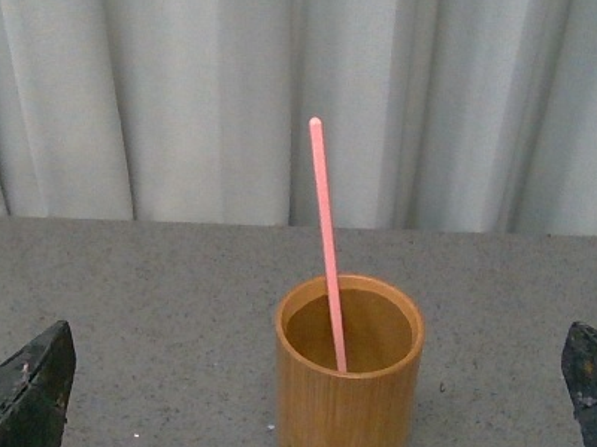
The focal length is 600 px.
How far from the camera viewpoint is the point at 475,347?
1.633 ft

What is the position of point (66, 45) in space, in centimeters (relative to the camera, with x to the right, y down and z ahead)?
(-21.2, -16.3, 52.3)

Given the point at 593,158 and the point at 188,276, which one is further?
the point at 593,158

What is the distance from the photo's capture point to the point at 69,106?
1.835ft

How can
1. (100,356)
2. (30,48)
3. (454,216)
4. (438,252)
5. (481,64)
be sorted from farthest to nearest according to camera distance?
(454,216) > (438,252) > (481,64) > (30,48) > (100,356)

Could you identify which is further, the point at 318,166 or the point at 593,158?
the point at 593,158

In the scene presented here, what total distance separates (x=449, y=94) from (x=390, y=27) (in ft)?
0.386

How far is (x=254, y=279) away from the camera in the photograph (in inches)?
22.10

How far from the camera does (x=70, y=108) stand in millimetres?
559

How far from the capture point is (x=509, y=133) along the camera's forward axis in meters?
0.591

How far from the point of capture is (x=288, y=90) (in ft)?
1.900

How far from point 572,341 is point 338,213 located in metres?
0.549

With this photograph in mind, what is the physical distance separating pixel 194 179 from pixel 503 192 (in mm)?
326

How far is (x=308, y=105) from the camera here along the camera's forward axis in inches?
23.90

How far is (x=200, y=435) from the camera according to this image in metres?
0.414

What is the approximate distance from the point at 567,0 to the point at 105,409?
1.802 feet

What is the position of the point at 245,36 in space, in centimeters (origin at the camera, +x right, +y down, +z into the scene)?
(-4.8, -16.8, 52.6)

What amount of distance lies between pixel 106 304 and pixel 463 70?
40.7 centimetres

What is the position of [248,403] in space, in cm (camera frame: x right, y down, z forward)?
(-3.7, 13.2, 44.0)

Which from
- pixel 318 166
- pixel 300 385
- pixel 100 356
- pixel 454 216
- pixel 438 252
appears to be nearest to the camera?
pixel 300 385

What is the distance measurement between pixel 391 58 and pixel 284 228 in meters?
0.206

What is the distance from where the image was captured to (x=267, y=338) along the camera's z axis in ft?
1.626

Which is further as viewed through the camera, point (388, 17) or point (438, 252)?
point (438, 252)
